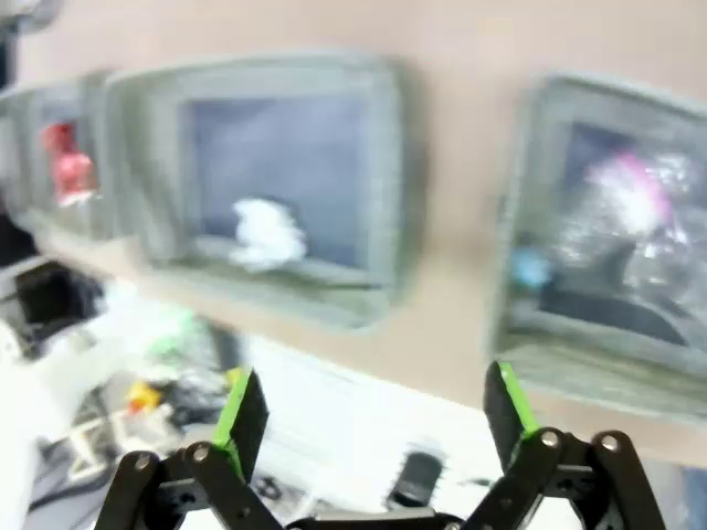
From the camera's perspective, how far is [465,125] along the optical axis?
0.297 metres

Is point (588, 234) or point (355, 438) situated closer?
point (588, 234)

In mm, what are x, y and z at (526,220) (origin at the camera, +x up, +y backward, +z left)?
(42, -294, -137)

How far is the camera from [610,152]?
0.823ft

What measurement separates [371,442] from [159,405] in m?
0.577

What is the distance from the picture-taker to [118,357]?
2.208ft

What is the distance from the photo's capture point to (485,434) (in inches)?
22.64

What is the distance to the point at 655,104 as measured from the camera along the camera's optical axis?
7.99 inches

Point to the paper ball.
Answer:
[266, 232]

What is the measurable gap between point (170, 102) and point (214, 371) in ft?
1.746

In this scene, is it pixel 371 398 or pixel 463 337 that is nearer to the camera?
pixel 463 337

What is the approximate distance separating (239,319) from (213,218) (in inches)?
5.25

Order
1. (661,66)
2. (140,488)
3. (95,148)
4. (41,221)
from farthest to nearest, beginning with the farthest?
1. (41,221)
2. (95,148)
3. (661,66)
4. (140,488)

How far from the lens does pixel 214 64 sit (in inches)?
11.70

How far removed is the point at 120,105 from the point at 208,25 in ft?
0.395

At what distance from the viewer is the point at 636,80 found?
225mm

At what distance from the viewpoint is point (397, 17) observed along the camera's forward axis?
11.04 inches

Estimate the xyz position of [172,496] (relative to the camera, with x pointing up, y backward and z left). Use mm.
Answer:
(-58, -88, 46)
